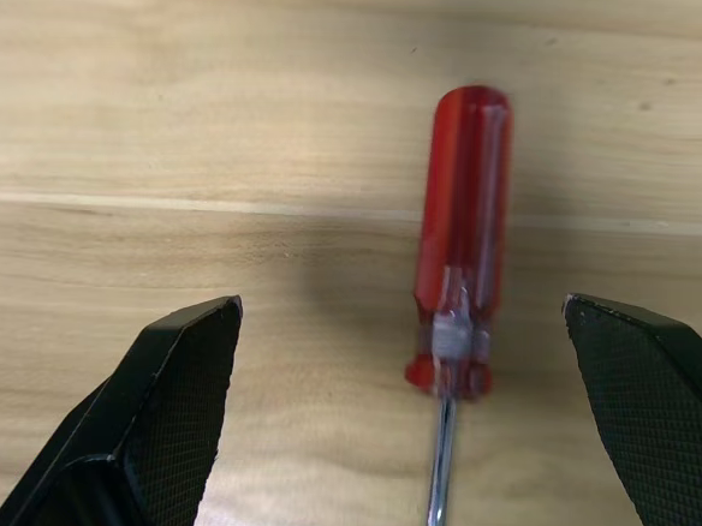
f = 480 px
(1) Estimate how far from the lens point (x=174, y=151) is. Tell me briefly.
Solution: Measured from the camera, point (x=174, y=151) is 147 millimeters away.
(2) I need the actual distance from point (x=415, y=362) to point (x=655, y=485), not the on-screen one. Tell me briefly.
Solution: In the real scene, point (x=415, y=362) and point (x=655, y=485) are separated by 66 millimeters, point to point.
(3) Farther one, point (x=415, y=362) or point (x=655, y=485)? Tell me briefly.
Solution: Of point (x=415, y=362) and point (x=655, y=485), the more remote from the camera is point (x=415, y=362).
